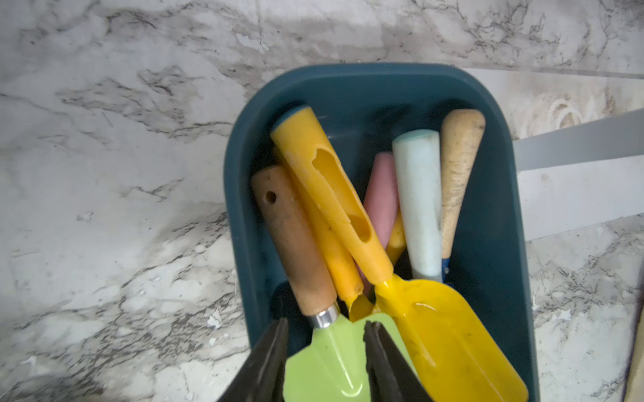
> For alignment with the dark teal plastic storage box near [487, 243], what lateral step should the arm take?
right 111 millimetres
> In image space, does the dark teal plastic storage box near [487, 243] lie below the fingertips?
no
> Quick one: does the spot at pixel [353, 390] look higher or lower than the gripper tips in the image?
lower
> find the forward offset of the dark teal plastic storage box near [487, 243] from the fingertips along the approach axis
about 64 millimetres
